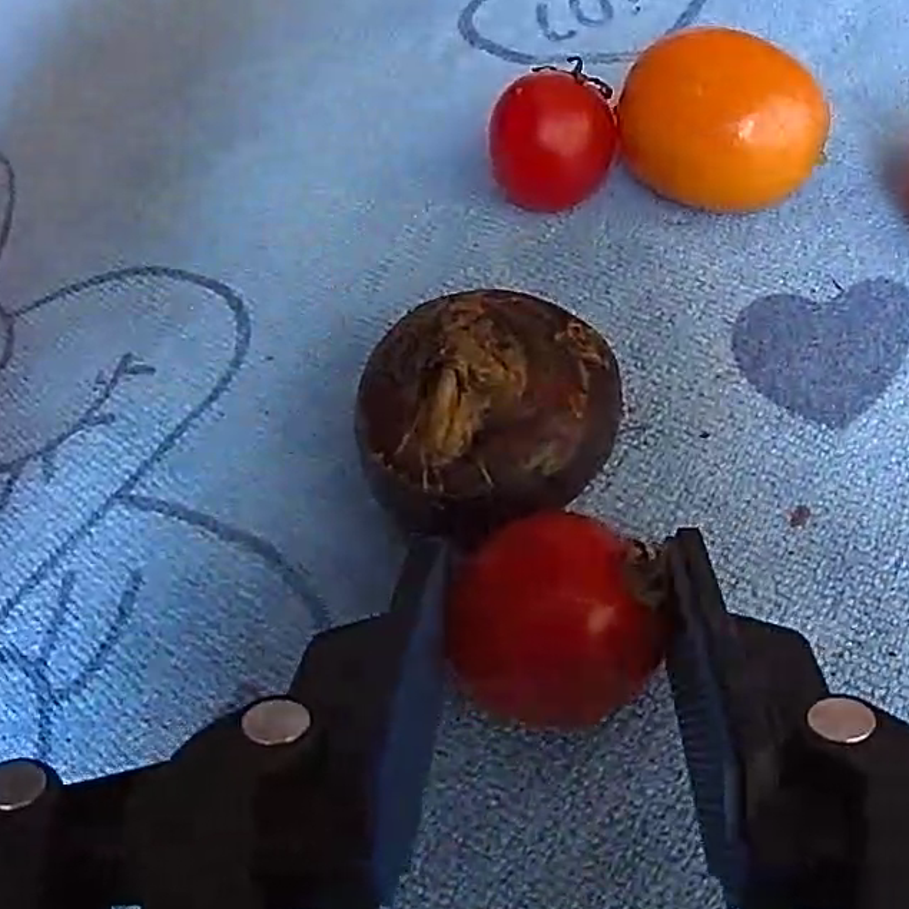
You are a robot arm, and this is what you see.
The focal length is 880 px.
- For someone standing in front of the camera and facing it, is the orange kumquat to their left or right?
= left
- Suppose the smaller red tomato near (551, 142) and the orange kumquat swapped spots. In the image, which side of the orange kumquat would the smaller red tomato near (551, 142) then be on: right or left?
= right
